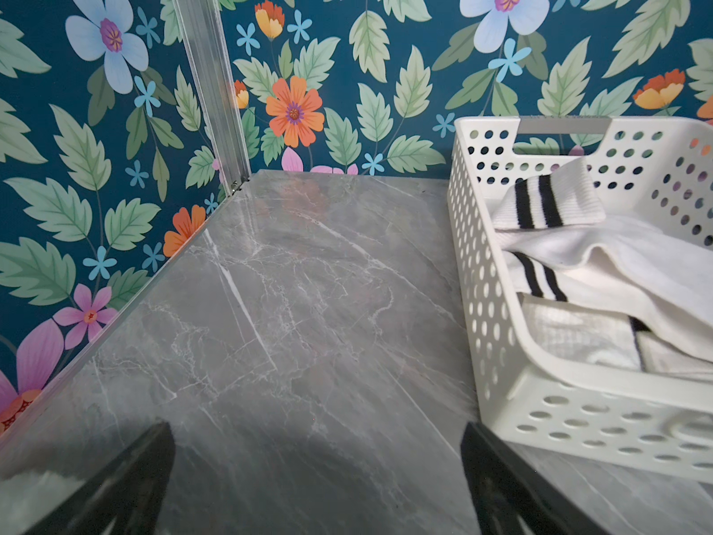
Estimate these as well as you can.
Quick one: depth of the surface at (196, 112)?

About 38.0 cm

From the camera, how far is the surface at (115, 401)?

About 18.8 cm

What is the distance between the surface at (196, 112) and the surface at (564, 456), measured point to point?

About 48.4 cm

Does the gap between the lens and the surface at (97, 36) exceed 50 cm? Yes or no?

No

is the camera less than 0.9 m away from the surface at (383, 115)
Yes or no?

Yes

